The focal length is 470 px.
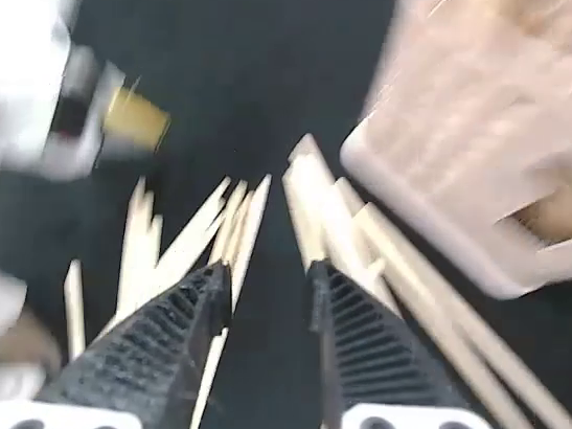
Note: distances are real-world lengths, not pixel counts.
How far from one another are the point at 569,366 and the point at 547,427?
36mm

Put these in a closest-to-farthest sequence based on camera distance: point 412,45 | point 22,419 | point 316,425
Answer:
1. point 22,419
2. point 412,45
3. point 316,425

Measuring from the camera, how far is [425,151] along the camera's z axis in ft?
0.83

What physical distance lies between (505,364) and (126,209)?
23.4 cm

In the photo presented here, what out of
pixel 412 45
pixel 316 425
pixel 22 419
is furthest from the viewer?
pixel 316 425

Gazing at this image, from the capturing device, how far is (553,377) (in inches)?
10.91

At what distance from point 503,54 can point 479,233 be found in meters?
0.12

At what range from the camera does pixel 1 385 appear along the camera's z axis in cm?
25.2

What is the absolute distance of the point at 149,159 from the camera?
11.25 inches

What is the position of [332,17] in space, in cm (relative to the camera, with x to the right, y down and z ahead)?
(3.1, -13.1, 31.4)

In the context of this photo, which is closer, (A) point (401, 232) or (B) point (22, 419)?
(B) point (22, 419)

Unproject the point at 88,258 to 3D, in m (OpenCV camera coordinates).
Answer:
(-0.114, 0.026, 0.271)

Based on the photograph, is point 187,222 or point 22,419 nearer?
point 22,419

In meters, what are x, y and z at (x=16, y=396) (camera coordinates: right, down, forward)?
(-0.144, 0.097, 0.251)

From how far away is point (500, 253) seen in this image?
0.27 metres

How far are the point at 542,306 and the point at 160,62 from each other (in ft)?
0.90

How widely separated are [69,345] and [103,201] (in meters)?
0.08

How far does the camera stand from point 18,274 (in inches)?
10.50

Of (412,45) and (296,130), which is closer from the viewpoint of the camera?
(412,45)

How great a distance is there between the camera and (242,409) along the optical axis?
10.30 inches

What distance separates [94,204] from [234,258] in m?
0.09

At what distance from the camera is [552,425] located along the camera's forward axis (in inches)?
10.70

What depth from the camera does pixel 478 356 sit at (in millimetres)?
276
